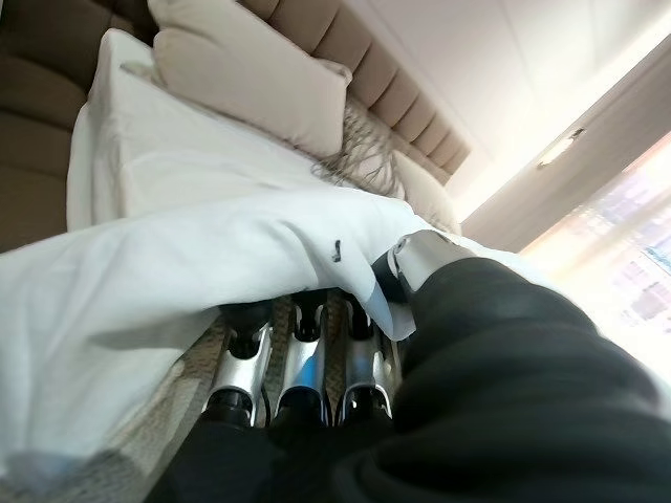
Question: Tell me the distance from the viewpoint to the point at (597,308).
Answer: about 238 cm

